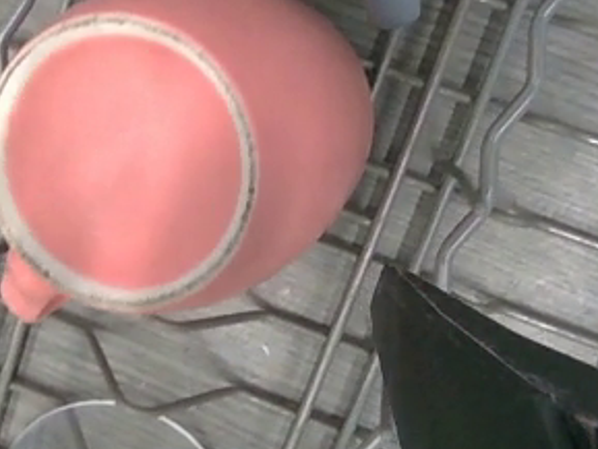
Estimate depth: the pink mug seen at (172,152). Roughly 0.15 m.
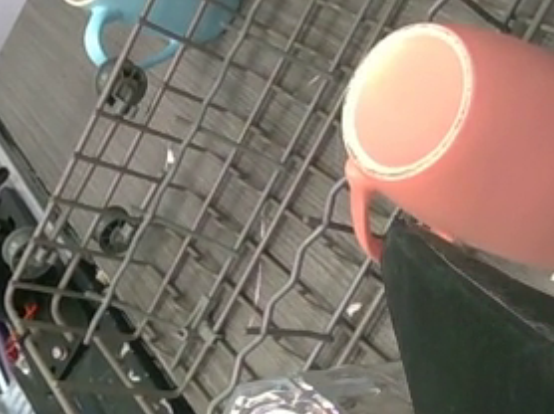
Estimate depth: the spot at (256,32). Roughly 0.51 m.
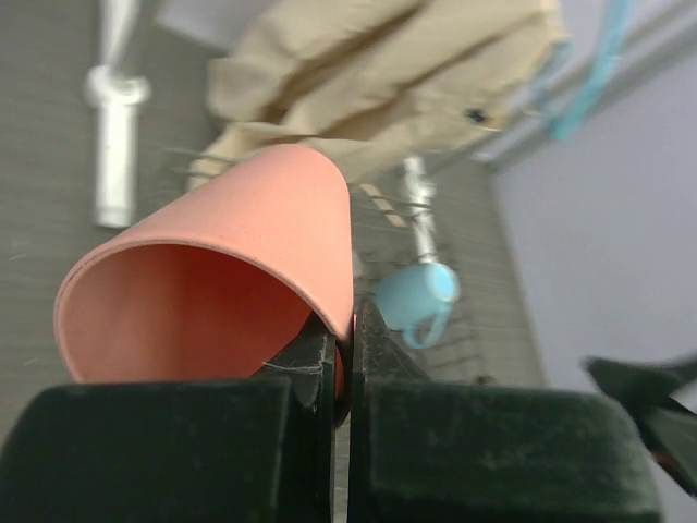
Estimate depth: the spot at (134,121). Roughly 0.52 m.
